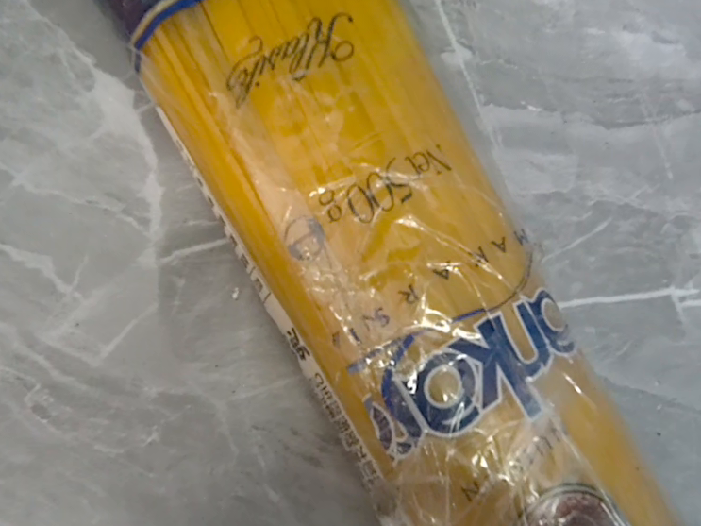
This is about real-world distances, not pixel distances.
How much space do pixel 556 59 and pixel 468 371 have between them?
10.9cm

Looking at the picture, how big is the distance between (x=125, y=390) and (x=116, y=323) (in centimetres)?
1.6

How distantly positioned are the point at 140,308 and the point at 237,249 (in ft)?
0.102

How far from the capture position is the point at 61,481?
0.511 ft

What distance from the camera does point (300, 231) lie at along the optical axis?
146 millimetres

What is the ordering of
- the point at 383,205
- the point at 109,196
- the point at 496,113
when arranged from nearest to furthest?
the point at 383,205
the point at 109,196
the point at 496,113

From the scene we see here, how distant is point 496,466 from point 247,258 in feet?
0.241

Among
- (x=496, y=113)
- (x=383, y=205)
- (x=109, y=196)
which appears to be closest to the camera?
(x=383, y=205)

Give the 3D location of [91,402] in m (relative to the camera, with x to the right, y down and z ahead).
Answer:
(-0.064, 0.033, 0.161)

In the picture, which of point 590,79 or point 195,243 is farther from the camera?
point 590,79

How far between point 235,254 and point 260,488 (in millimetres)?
58

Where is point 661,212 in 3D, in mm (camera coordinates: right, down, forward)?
(97, -14, 193)

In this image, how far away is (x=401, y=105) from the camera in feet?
0.503

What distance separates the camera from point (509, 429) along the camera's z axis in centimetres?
13.8

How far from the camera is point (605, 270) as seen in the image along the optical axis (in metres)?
0.187

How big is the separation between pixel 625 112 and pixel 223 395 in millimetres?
146

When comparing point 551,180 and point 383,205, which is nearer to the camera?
point 383,205

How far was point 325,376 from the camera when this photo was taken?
5.89 inches

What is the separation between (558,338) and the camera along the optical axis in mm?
149

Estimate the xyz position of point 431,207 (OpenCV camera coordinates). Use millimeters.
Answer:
(19, -12, 146)

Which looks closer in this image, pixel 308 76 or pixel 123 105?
pixel 308 76

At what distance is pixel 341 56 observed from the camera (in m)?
0.151

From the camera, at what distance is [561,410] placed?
142 millimetres
